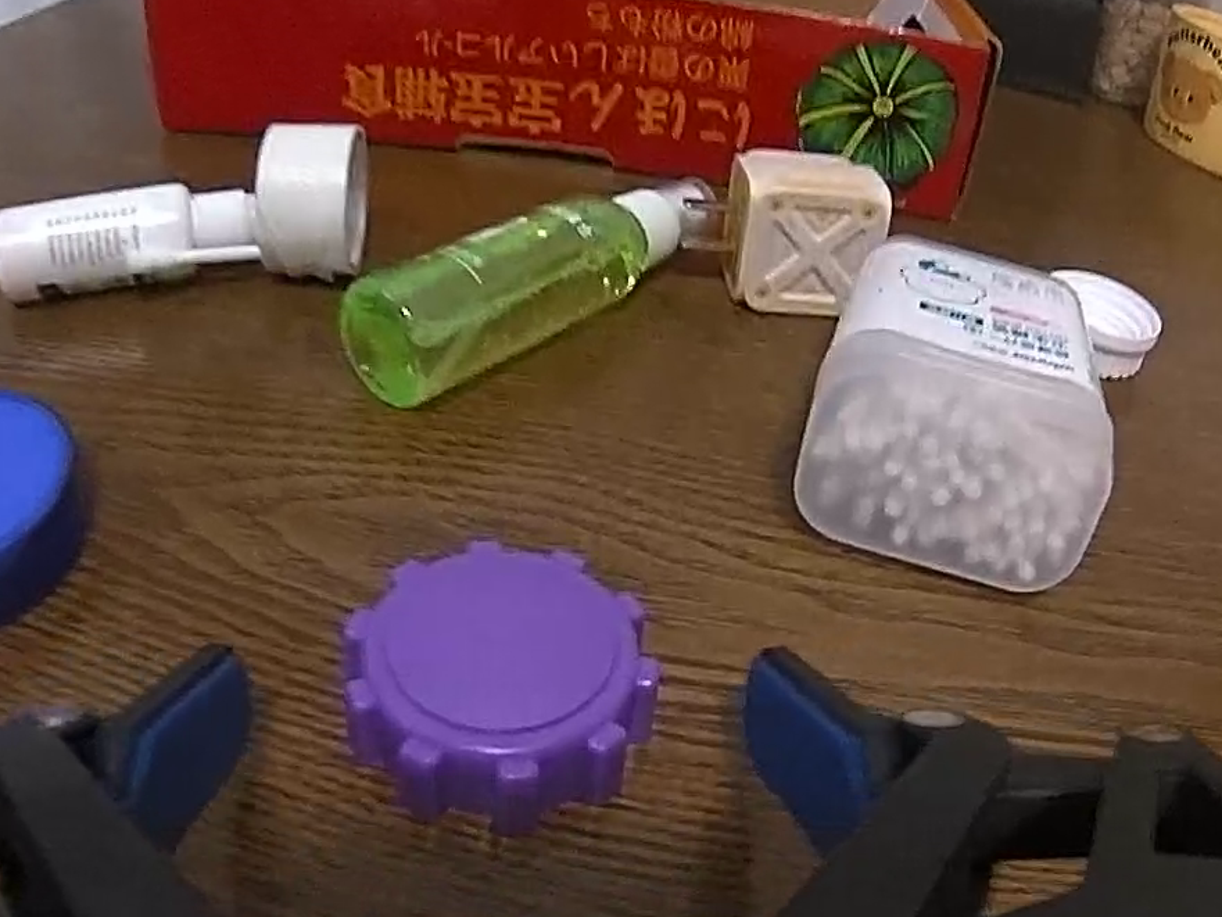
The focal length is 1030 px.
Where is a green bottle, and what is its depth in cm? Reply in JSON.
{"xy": [501, 301], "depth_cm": 24.9}
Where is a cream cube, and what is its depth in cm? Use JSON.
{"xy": [806, 232], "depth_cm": 28.2}
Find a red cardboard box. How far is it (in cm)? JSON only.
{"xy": [570, 72], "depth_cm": 36.1}
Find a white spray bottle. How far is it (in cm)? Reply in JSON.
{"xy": [99, 246], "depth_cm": 28.1}
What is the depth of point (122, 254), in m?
0.284
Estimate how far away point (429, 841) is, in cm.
15.7
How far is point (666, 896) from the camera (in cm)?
14.9
